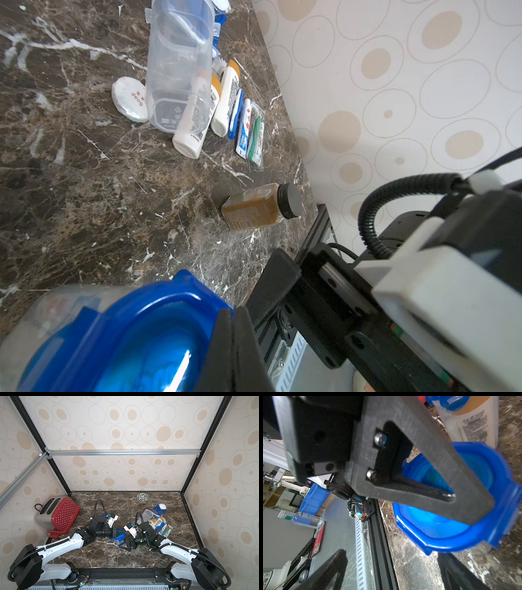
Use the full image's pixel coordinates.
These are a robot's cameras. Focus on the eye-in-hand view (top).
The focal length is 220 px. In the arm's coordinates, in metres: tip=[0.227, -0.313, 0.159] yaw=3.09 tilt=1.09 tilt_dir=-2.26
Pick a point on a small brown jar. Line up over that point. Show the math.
Small brown jar: at (259, 207)
Going straight down, the gripper lands at: (100, 297)
Error right in the picture ~ 0.150 m
Error up in the picture ~ 0.094 m
Picture right, in the arm's axes = (cos(yaw), sin(yaw)) = (cos(3.09), sin(3.09)) = (-0.999, 0.052)
Picture up, in the arm's axes = (-sin(yaw), cos(yaw)) = (-0.052, -0.999)
Move = error right * picture right + error up * picture up = 0.150 * (-0.999, 0.052) + 0.094 * (-0.052, -0.999) = (-0.155, -0.086) m
New position = tip + move = (0.227, -0.313) + (-0.155, -0.086) = (0.072, -0.399) m
Length of the move = sqrt((-0.155)**2 + (-0.086)**2) = 0.177 m
Lined up before moving (within 0.02 m)? 0.177 >= 0.02, so no
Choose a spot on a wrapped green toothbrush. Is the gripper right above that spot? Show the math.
Wrapped green toothbrush: at (255, 139)
Going straight down, the gripper lands at: (100, 297)
Error right in the picture ~ 0.218 m
Error up in the picture ~ 0.240 m
Picture right, in the arm's axes = (cos(yaw), sin(yaw)) = (cos(3.09), sin(3.09)) = (-0.999, 0.052)
Picture up, in the arm's axes = (-sin(yaw), cos(yaw)) = (-0.052, -0.999)
Move = error right * picture right + error up * picture up = 0.218 * (-0.999, 0.052) + 0.240 * (-0.052, -0.999) = (-0.230, -0.228) m
New position = tip + move = (0.227, -0.313) + (-0.230, -0.228) = (-0.003, -0.541) m
Length of the move = sqrt((-0.230)**2 + (-0.228)**2) = 0.324 m
Lined up (within 0.02 m)? 0.324 >= 0.02, so no
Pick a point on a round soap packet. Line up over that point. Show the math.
Round soap packet: at (128, 98)
Going straight down, the gripper lands at: (100, 297)
Error right in the picture ~ -0.008 m (as if seen from straight overhead; perspective puts the point's pixel right of the landing spot)
Error up in the picture ~ 0.183 m
Picture right, in the arm's axes = (cos(yaw), sin(yaw)) = (cos(3.09), sin(3.09)) = (-0.999, 0.052)
Picture up, in the arm's axes = (-sin(yaw), cos(yaw)) = (-0.052, -0.999)
Move = error right * picture right + error up * picture up = -0.008 * (-0.999, 0.052) + 0.183 * (-0.052, -0.999) = (-0.002, -0.183) m
New position = tip + move = (0.227, -0.313) + (-0.002, -0.183) = (0.225, -0.496) m
Length of the move = sqrt((-0.002)**2 + (-0.183)**2) = 0.183 m
Lined up before moving (within 0.02 m)? 0.183 >= 0.02, so no
